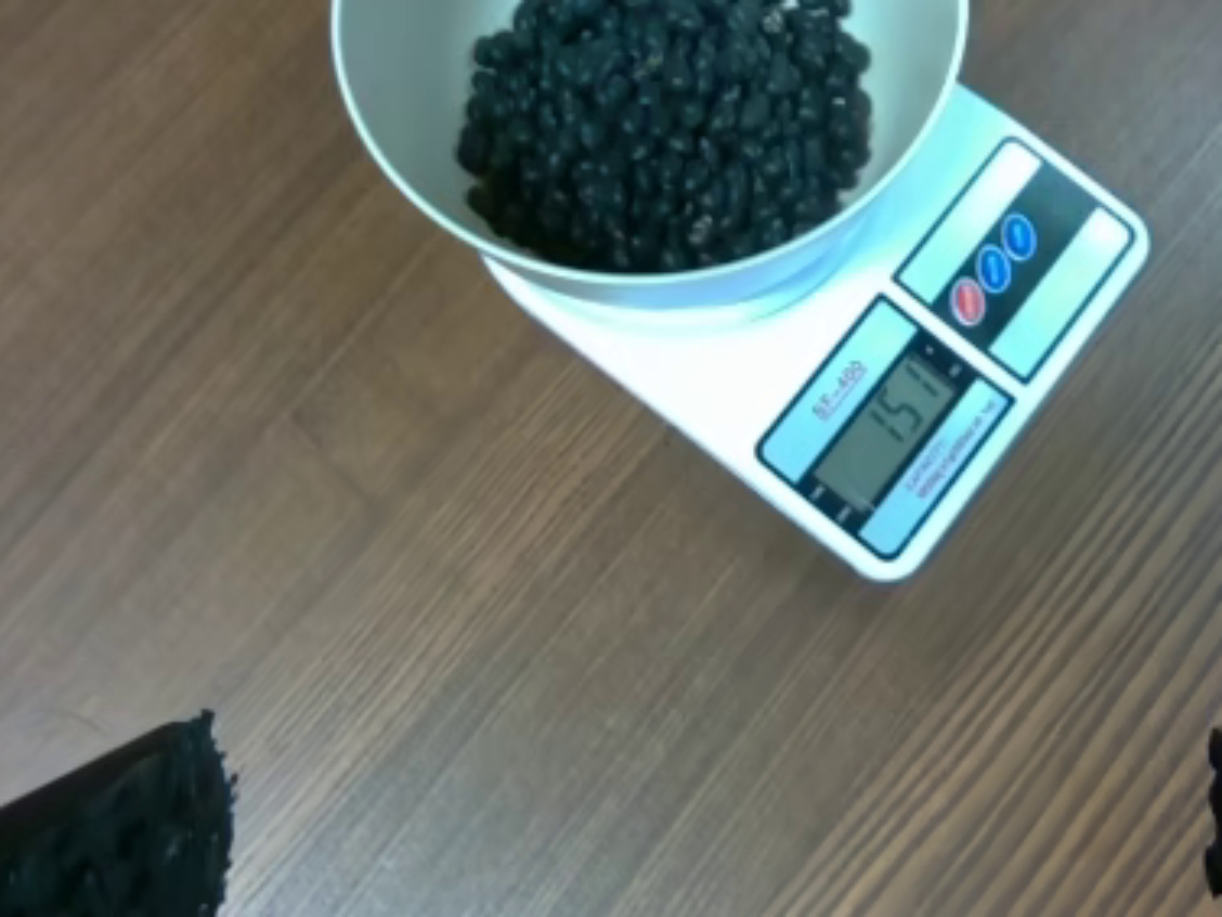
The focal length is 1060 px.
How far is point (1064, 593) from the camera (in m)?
0.337
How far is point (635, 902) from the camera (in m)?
0.315
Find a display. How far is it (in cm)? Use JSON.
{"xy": [901, 414], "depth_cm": 33.3}
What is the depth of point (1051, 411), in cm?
35.3
